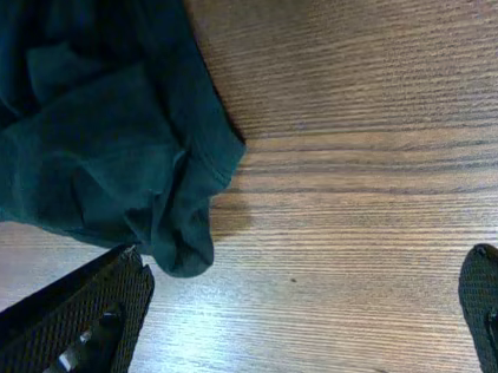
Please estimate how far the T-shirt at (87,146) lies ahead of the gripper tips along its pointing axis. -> 90 mm
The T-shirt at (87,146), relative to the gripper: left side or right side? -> left
